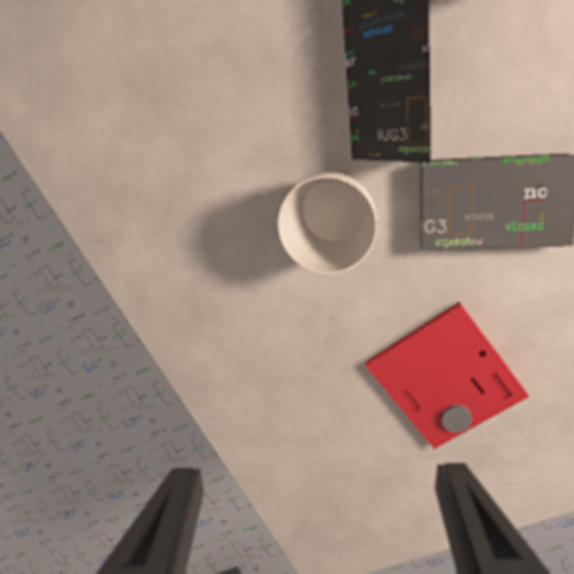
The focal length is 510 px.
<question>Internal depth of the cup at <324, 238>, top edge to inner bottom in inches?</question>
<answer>2.3</answer>
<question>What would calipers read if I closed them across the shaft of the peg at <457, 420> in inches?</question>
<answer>1.1</answer>
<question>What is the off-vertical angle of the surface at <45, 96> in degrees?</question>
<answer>90</answer>
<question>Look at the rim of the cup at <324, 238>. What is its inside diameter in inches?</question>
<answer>2.9</answer>
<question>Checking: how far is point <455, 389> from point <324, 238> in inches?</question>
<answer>7.6</answer>
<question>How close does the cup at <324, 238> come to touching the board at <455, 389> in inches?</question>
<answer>4.0</answer>
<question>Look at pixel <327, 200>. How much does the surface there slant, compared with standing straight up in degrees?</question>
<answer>90</answer>
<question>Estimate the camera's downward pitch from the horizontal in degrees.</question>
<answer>68</answer>
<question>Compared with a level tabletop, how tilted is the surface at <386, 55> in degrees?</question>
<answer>49</answer>
